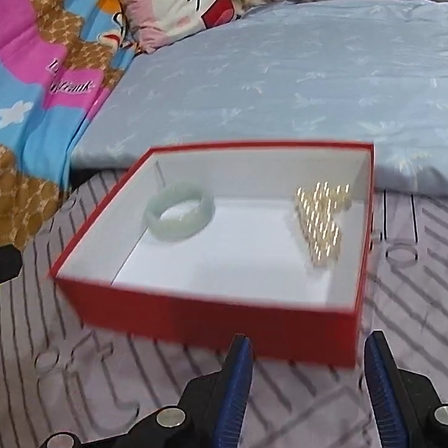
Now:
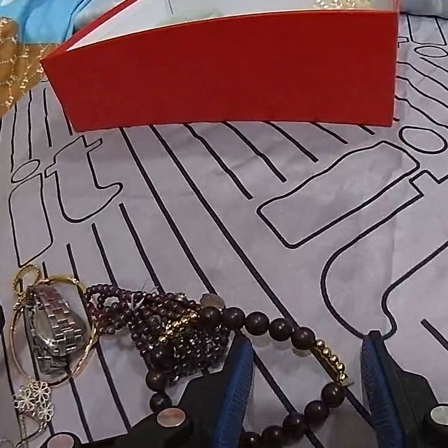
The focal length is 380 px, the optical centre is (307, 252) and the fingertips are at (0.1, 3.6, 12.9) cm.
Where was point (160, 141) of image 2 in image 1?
[164, 366]
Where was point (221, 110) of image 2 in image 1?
[214, 342]
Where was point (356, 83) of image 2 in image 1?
[326, 328]
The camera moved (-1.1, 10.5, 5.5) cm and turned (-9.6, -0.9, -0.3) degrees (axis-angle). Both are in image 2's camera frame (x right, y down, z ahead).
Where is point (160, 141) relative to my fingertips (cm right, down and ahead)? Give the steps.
Match in image 1: (164, 366)
Lens distortion: too large to triangulate
Estimated depth: about 20.8 cm
Right of the camera: about -8.8 cm
Down from the camera: about -6.7 cm
Offset = (right, down, depth) - fingertips = (-8.8, -6.7, 20.8) - (0.1, 3.6, 12.9) = (-8.9, -10.3, 7.9) cm
Between the fingers? no
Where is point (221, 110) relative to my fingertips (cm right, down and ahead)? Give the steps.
Match in image 1: (214, 342)
Lens distortion: too large to triangulate
Estimated depth: about 20.4 cm
Right of the camera: about -5.0 cm
Down from the camera: about -8.2 cm
Offset = (right, down, depth) - fingertips = (-5.0, -8.2, 20.4) - (0.1, 3.6, 12.9) = (-5.1, -11.8, 7.5) cm
Between the fingers? no
